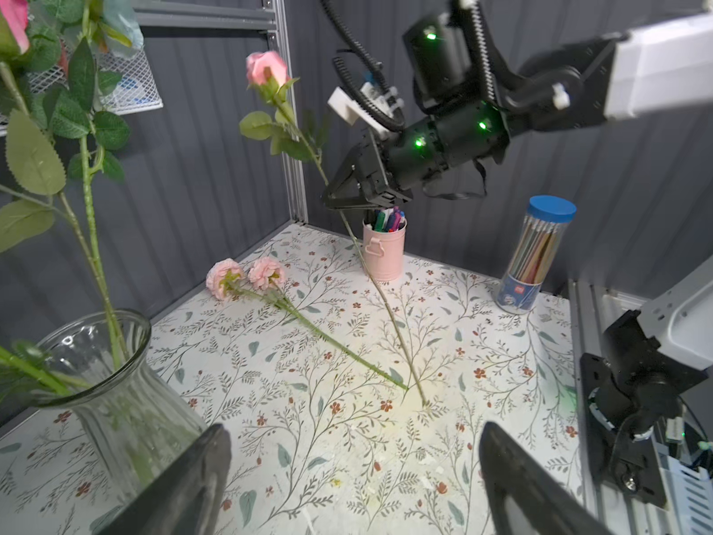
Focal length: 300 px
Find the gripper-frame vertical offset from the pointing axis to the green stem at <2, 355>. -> Go 2.3 inches down.
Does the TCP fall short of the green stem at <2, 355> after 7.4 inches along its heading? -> No
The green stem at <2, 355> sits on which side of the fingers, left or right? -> Left, no doubt.
